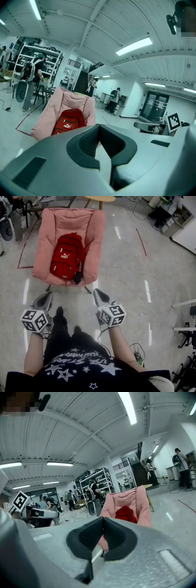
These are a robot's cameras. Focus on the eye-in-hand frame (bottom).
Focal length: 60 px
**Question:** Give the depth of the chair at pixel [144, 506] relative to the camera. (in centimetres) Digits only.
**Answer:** 50.7

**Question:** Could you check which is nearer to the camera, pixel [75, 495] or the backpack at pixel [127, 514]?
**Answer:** backpack at pixel [127, 514]

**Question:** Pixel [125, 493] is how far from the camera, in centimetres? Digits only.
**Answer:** 83.3

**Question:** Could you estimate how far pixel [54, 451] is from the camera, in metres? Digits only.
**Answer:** 1.710

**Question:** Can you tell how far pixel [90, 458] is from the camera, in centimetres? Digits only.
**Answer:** 318.5

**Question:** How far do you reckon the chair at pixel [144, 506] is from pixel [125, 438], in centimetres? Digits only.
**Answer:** 301.5

